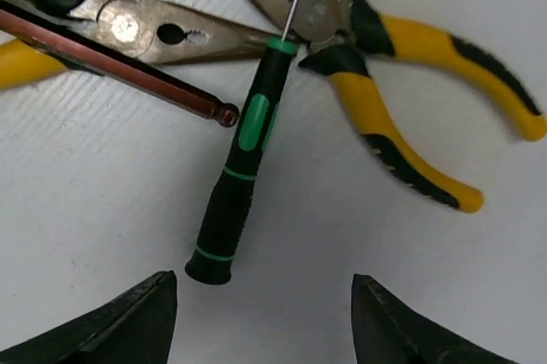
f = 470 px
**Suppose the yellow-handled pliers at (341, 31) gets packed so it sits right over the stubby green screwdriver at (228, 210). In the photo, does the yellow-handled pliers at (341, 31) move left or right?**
Left

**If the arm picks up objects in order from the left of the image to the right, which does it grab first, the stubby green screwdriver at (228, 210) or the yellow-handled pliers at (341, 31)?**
The stubby green screwdriver

